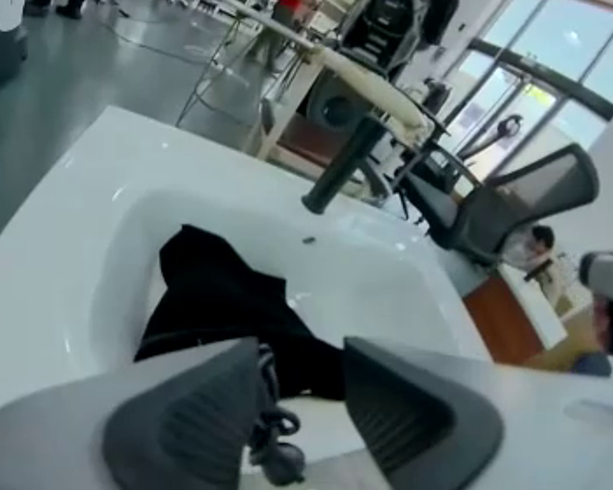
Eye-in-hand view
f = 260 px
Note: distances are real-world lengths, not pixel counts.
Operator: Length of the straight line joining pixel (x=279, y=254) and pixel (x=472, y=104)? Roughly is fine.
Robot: approximately 562 cm
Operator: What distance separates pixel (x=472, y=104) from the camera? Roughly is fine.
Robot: approximately 419 cm
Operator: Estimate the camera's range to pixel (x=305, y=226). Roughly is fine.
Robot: approximately 42 cm
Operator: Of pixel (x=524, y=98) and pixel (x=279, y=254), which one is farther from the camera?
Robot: pixel (x=524, y=98)
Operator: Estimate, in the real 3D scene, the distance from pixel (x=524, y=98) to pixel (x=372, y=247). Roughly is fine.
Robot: approximately 521 cm
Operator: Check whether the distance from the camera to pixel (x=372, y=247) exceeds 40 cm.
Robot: yes
